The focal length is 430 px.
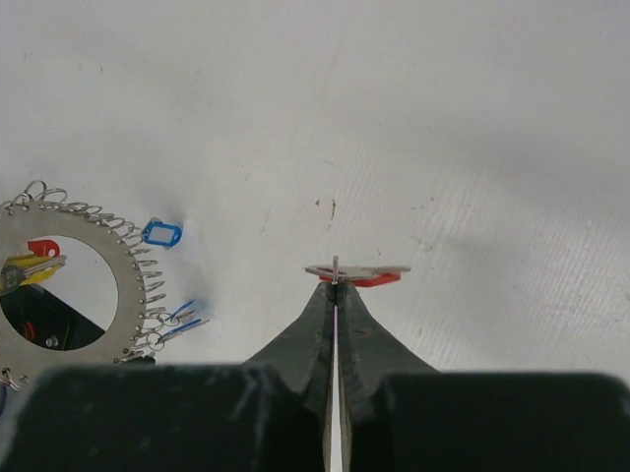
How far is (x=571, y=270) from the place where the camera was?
0.293m

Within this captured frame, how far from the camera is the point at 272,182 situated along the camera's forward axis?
0.396m

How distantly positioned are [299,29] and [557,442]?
0.403 meters

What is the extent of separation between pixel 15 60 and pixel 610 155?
65.7 centimetres

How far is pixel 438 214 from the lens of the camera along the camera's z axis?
1.089 feet

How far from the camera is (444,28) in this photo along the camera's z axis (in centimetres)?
32.5

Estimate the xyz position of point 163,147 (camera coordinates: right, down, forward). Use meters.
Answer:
(-0.156, -0.092, 0.449)

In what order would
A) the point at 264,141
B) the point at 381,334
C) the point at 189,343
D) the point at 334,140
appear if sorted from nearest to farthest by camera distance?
the point at 381,334 < the point at 334,140 < the point at 264,141 < the point at 189,343

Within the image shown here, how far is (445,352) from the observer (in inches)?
13.07

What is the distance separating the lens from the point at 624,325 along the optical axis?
0.914 ft

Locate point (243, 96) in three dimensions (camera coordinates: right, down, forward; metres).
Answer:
(-0.067, -0.131, 0.406)

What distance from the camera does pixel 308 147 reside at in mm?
379

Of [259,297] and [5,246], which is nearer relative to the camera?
[5,246]

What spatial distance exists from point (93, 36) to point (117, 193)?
0.590 feet

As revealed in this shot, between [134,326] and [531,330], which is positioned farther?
[134,326]

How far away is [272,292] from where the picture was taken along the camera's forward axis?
39.9 centimetres

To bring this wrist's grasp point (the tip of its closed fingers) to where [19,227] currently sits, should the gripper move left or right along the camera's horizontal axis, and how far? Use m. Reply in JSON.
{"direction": "left", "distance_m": 0.207}

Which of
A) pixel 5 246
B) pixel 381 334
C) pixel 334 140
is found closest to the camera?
pixel 381 334

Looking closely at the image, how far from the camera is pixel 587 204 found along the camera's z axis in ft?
0.940

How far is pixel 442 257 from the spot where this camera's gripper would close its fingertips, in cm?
20.5

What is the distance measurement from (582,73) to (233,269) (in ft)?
1.083

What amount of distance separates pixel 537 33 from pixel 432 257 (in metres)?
0.180

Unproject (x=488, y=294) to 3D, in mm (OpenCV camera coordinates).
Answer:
(133, 45, 318)

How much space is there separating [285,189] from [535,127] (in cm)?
21.0

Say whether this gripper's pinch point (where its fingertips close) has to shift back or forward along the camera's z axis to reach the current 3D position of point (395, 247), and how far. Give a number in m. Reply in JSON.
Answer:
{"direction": "forward", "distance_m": 0.199}

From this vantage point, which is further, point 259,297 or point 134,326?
point 259,297

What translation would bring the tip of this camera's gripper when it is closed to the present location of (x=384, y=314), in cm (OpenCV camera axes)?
(5.1, 4.6, 20.4)
